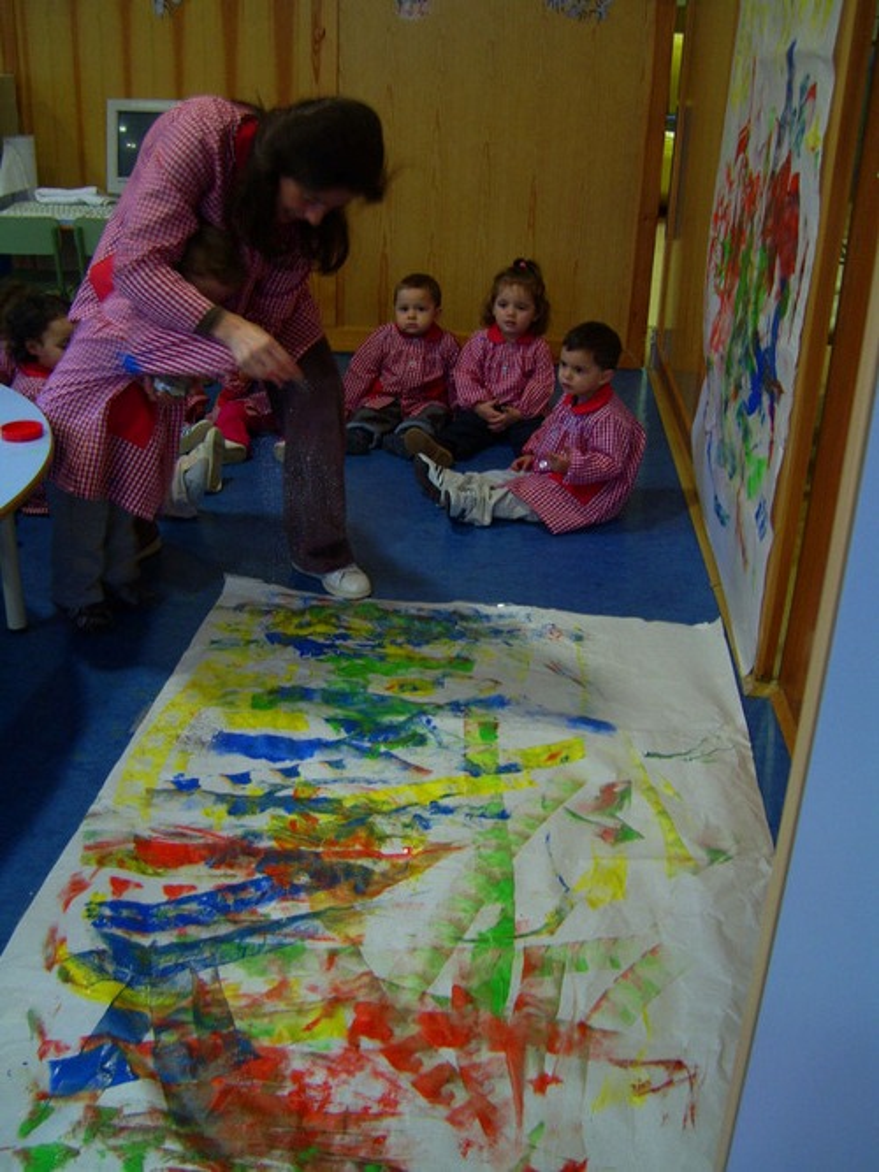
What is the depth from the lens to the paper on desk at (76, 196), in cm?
402.0
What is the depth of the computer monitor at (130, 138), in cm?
411.3
